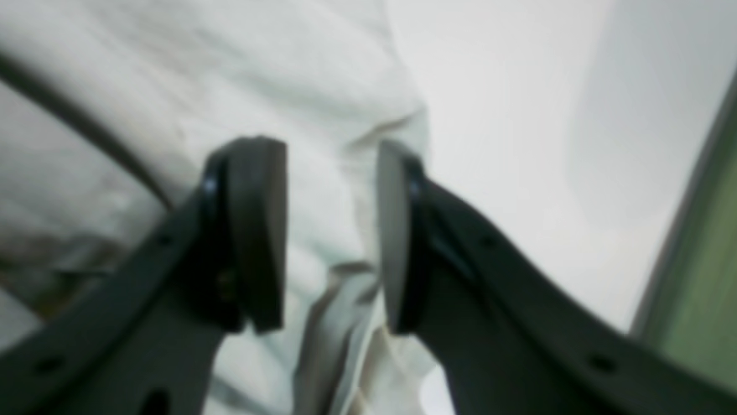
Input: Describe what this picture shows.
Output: A blurry close-up of a gripper's two dark fingers over crumpled, pale fabric on a white surface, with a strip of green at the right edge.
Input: Is the spot at (44, 71) or is the spot at pixel (53, 1) the farther one from the camera?
Output: spot at pixel (53, 1)
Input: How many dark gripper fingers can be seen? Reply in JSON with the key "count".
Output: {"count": 2}
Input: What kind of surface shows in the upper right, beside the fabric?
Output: a plain white, flat surface
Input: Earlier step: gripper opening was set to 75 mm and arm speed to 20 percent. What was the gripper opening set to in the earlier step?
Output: 75 mm
